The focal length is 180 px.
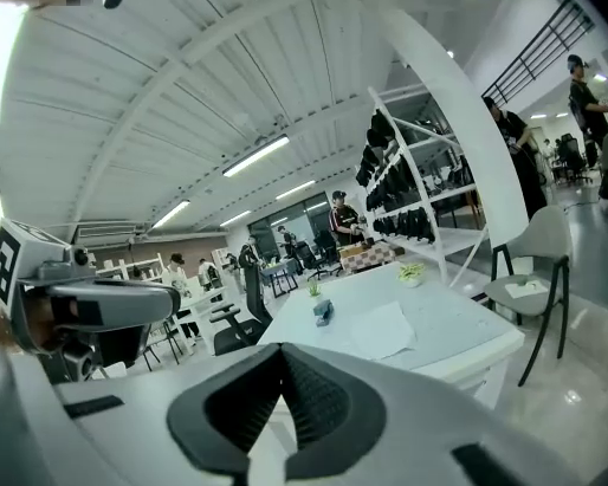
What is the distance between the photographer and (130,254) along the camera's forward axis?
3074 millimetres

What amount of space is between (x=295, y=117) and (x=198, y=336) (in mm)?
4127

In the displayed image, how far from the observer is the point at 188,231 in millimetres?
4622

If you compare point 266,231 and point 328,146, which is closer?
point 328,146

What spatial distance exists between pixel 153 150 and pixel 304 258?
3941mm

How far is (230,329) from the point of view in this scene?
1541 mm

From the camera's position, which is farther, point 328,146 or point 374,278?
point 328,146

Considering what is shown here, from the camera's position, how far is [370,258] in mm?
2209

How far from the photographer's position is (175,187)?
2868 millimetres

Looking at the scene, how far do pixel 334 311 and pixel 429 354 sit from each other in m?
0.386

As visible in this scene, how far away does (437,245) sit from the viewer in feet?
3.924

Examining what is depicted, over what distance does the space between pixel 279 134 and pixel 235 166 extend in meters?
0.897

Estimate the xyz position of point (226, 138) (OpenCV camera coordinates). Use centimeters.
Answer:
(-113.7, -162.5, 237.6)

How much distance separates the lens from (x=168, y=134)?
1.716 meters

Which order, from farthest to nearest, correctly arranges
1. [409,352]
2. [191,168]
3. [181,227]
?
[181,227] > [191,168] > [409,352]

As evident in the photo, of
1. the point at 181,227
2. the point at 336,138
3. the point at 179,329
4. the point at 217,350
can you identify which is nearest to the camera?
the point at 217,350

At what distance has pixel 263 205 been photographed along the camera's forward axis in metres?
4.888

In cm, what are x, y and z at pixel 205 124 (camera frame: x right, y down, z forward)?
(-124.5, -160.0, 191.1)

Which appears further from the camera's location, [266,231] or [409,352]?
[266,231]

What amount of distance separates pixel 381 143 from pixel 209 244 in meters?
5.241

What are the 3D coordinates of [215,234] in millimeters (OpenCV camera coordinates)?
(-2754, -293, 5164)

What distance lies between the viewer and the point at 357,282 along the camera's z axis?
2.832ft

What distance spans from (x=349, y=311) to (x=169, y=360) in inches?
120.48
